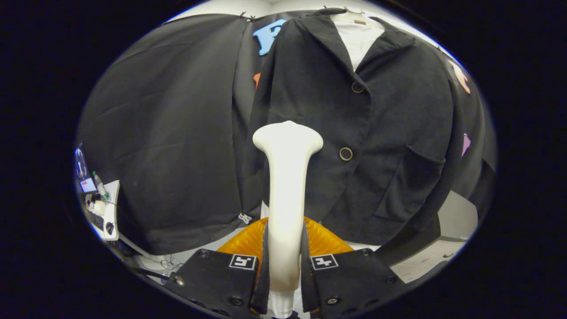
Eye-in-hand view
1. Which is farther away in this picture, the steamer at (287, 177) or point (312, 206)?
point (312, 206)
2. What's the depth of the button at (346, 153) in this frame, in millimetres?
~209 millimetres
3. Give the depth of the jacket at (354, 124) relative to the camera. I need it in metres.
~0.194 metres
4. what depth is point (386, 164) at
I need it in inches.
~7.1 inches
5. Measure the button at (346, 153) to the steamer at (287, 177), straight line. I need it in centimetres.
~12.3 centimetres
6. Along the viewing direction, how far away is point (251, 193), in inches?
~46.0 inches
